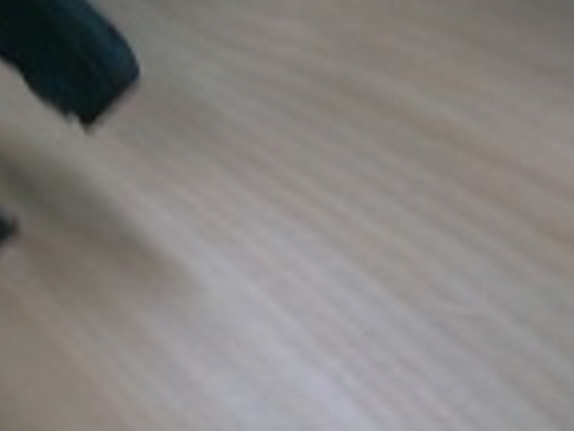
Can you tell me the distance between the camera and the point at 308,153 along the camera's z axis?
23.3cm

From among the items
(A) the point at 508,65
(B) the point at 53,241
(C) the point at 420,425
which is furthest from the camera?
(A) the point at 508,65

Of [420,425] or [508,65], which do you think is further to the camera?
[508,65]

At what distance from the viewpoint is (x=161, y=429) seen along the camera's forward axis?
18.0 centimetres

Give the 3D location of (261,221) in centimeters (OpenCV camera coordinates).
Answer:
(-0.7, 0.2, 21.8)

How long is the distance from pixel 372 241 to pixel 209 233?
4.0 centimetres

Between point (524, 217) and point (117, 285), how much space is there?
98 millimetres

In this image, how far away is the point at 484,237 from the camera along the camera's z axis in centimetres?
20.8

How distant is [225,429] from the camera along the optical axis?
0.585 feet

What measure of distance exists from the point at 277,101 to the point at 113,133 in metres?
0.05

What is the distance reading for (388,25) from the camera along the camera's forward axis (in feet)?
0.88

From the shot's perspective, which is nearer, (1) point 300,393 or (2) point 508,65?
(1) point 300,393

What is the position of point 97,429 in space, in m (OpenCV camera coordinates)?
(-0.041, 0.046, 0.181)

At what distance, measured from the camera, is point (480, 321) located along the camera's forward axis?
19.1cm

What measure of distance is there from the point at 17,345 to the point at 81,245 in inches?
1.27

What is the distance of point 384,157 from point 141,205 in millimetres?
64

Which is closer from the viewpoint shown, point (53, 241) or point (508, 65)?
point (53, 241)

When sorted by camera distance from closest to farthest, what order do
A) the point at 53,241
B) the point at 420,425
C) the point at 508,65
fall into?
the point at 420,425 → the point at 53,241 → the point at 508,65

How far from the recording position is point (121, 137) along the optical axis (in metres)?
0.25

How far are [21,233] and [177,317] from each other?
0.175ft

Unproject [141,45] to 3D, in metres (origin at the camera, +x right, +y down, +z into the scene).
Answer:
(-0.046, -0.052, 0.275)

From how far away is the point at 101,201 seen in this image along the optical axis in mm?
229

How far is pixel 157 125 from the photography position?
24.8cm
